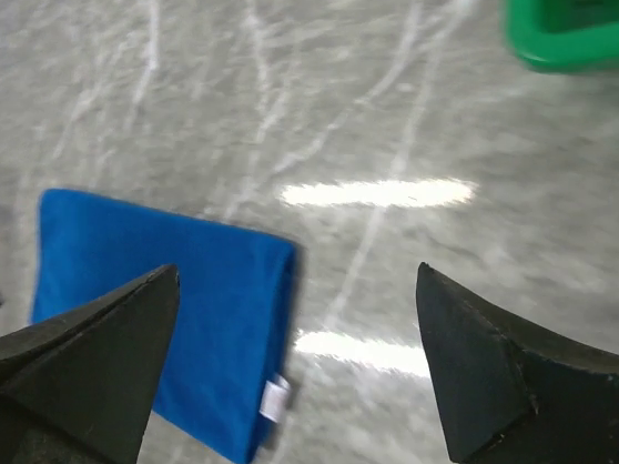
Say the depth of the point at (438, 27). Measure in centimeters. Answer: 24.2 centimeters.
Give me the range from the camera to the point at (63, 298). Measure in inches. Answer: 16.7 inches or so.
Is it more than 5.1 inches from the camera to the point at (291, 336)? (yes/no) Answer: yes
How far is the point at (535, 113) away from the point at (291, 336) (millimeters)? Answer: The distance is about 197 millimeters.
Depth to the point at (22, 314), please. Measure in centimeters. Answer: Somewhere near 50.2 centimeters.
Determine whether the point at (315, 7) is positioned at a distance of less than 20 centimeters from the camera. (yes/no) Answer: no
